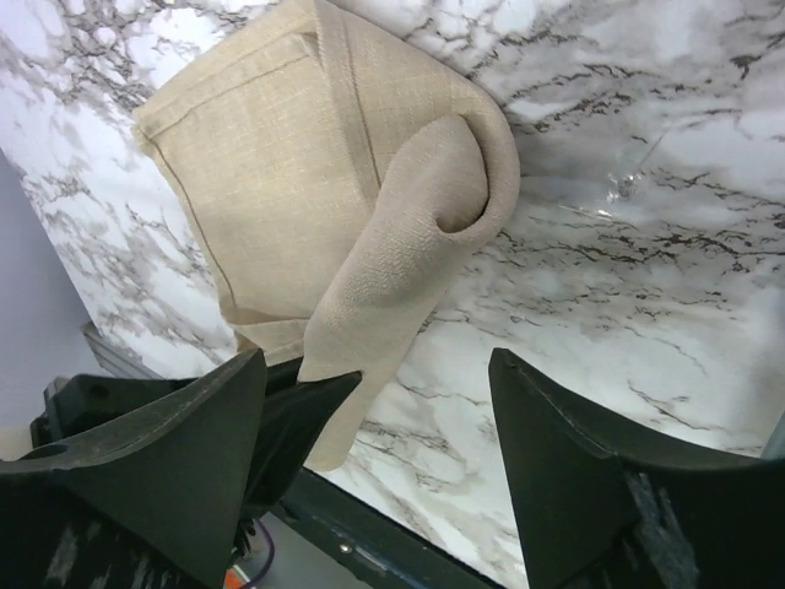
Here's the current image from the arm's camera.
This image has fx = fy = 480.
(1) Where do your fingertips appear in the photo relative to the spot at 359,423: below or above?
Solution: Above.
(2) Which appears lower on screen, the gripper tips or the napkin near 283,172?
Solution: The gripper tips.
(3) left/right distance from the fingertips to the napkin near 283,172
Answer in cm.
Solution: 5.0 centimetres left.
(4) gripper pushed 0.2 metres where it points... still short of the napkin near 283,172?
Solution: No.
